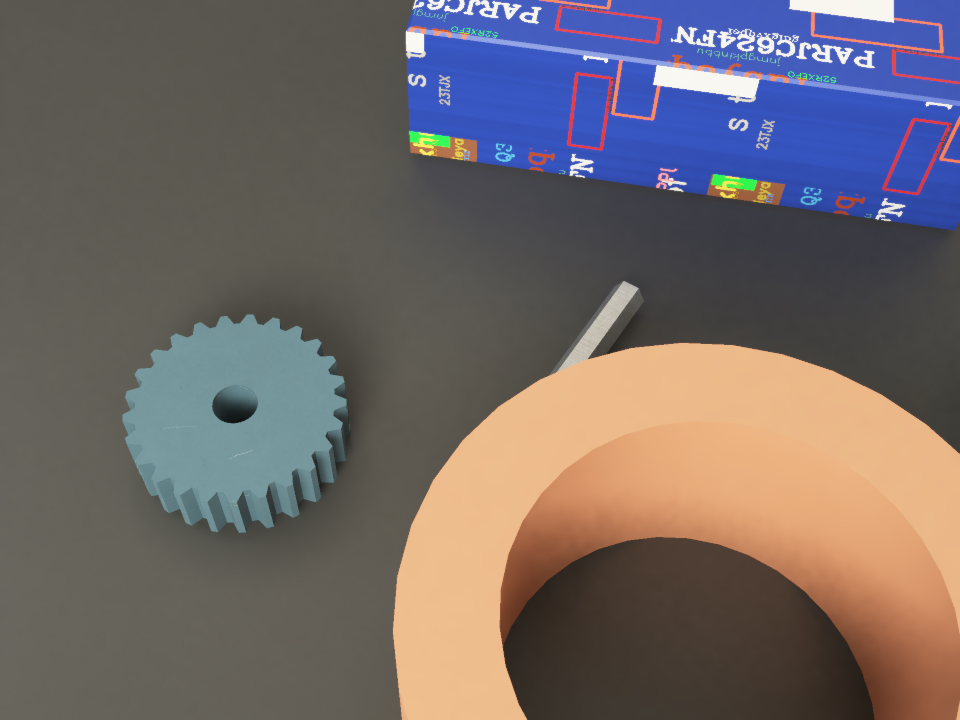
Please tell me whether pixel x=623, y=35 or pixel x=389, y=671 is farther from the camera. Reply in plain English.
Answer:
Of pixel x=623, y=35 and pixel x=389, y=671, the camera is farther from pixel x=623, y=35.
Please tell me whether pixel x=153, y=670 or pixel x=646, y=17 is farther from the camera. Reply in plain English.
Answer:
Of pixel x=153, y=670 and pixel x=646, y=17, the camera is farther from pixel x=646, y=17.
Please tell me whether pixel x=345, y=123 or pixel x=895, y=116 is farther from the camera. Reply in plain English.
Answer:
Of pixel x=345, y=123 and pixel x=895, y=116, the camera is farther from pixel x=345, y=123.
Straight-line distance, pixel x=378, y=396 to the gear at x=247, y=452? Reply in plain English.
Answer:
A string stretched from pixel x=378, y=396 to the gear at x=247, y=452 would measure 3.7 cm.
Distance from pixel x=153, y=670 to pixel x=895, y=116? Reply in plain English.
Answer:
The distance of pixel x=895, y=116 from pixel x=153, y=670 is about 20.5 cm.
